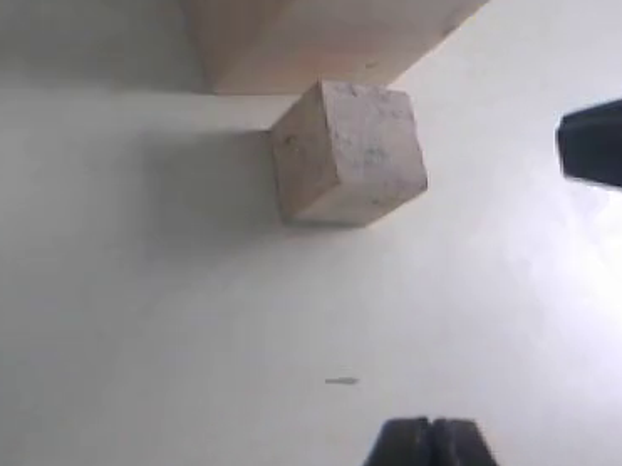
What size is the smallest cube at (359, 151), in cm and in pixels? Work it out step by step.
Physical size ≈ 5.3 cm
Edge pixels: (275, 162), (418, 144)
Size in the image = sqrt((418 - 275)^2 + (162 - 144)^2) = 144 px
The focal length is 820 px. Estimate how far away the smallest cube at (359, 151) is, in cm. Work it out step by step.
Depth = focal length * physical size / size in the image = 820 * 5.3 / 144 = 30.2 cm
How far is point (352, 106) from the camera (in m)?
0.285
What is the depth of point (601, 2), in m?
0.476
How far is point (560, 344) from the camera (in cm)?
36.7
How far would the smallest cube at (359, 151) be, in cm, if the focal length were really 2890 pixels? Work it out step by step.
Depth = focal length * physical size / size in the image = 2890 * 5.3 / 144 = 106.4 cm
